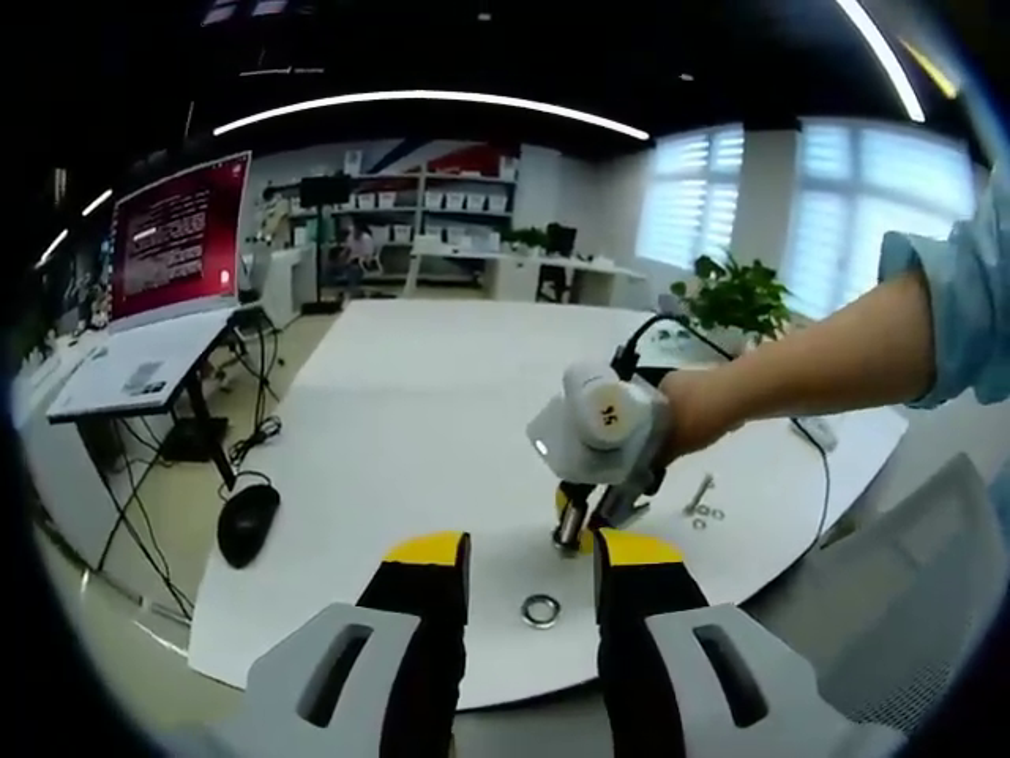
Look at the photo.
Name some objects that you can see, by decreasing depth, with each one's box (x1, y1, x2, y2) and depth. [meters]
- computer monitor: [546, 223, 576, 257]; 3.764 m
- green potted plant: [502, 227, 548, 254]; 3.402 m
- computer monitor: [298, 172, 352, 208]; 2.911 m
- green potted plant: [671, 254, 791, 354]; 0.879 m

